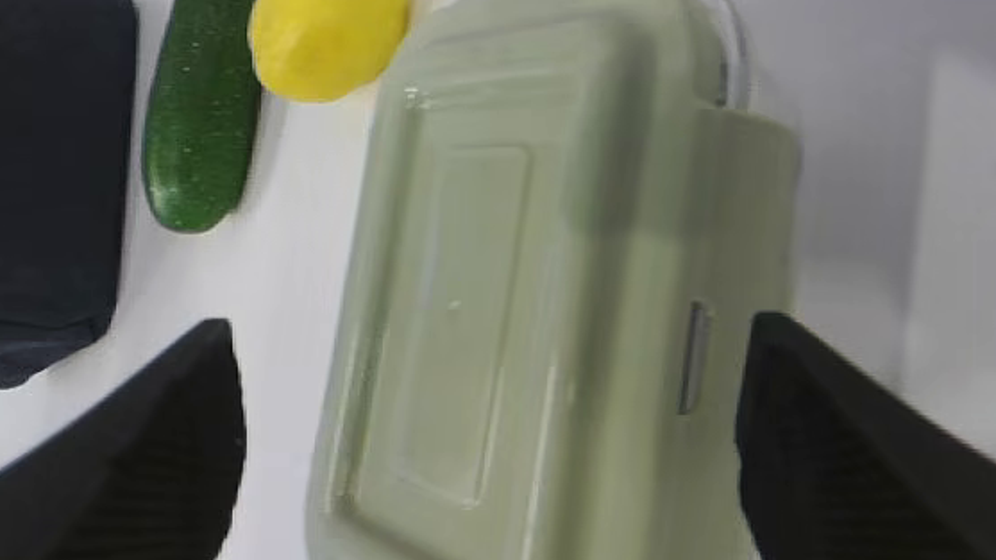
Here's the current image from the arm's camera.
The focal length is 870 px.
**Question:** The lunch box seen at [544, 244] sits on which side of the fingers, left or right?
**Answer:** I'd say right.

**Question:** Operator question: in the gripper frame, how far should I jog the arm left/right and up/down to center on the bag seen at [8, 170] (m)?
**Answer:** It's 0.236 meters left and 0.103 meters down in the gripper's frame.

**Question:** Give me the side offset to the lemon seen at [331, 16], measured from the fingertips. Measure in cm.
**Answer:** 4.7 centimeters left.

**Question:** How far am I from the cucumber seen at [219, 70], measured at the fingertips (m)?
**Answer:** 0.285 meters from the fingertips.

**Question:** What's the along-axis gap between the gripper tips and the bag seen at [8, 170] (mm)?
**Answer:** 319 millimeters.

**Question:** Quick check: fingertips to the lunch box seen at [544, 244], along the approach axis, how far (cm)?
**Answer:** Approx. 3.8 centimeters.

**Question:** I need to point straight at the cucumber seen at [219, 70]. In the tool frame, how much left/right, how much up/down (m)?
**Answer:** You'd move 0.107 meters left and 0.034 meters down.

